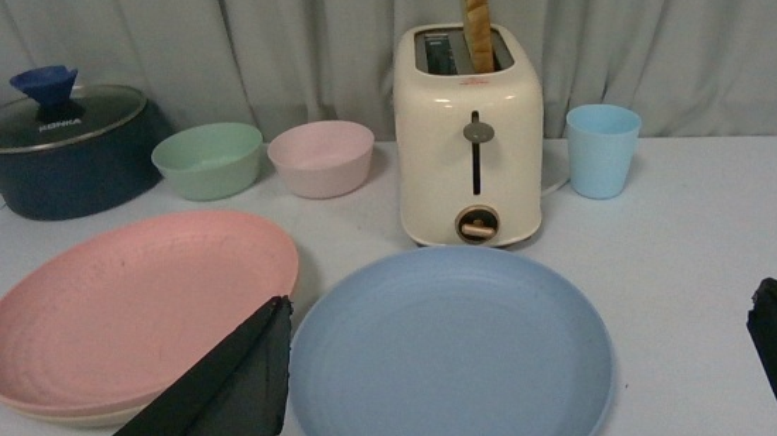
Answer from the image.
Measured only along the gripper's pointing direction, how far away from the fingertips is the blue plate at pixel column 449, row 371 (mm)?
approximately 203 mm
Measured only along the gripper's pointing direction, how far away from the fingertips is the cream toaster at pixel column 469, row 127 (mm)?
approximately 329 mm
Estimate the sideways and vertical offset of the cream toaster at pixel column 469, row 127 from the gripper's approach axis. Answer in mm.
4 mm to the right, 123 mm down
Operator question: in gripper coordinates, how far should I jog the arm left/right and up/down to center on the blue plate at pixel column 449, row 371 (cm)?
1.1 cm to the left, 25.7 cm down
